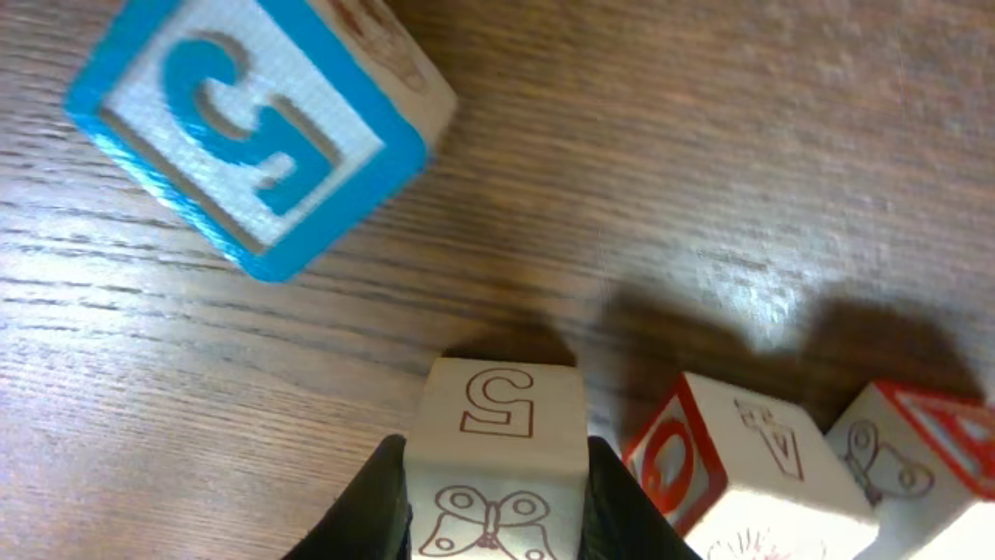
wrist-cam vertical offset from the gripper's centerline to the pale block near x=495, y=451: 1.2 centimeters up.
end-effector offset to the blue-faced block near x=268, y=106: 2.4 centimeters to the left, then 6.5 centimeters up, then 1.5 centimeters back.
